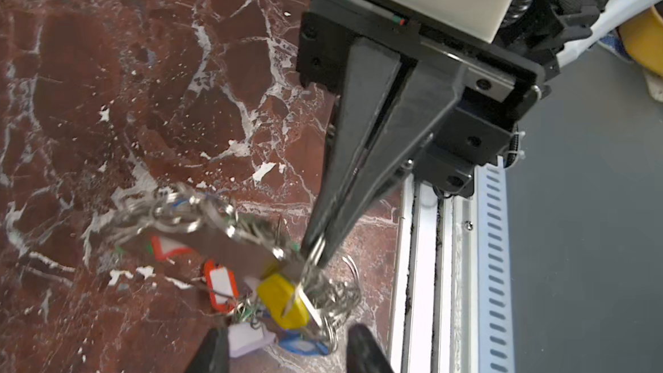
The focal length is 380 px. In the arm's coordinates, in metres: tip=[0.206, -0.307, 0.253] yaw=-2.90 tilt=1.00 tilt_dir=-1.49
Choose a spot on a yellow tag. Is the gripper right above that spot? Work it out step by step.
Yellow tag: at (274, 291)
Spot straight below the gripper: (207, 361)
Error right in the picture: about 0.005 m
Error up in the picture: about 0.018 m
Picture right, in the arm's axes = (cos(yaw), sin(yaw)) = (cos(-2.90), sin(-2.90)) = (-0.971, -0.239)
Picture up, in the arm's axes = (-sin(yaw), cos(yaw)) = (0.239, -0.971)
Move = error right * picture right + error up * picture up = 0.005 * (-0.971, -0.239) + 0.018 * (0.239, -0.971) = (-0.001, -0.019) m
Target = tip + move = (0.206, -0.307) + (-0.001, -0.019) = (0.205, -0.326) m
Length of the move = sqrt((-0.001)^2 + (-0.019)^2) = 0.019 m
Lined up (within 0.02 m)? 0.019 < 0.02, so yes
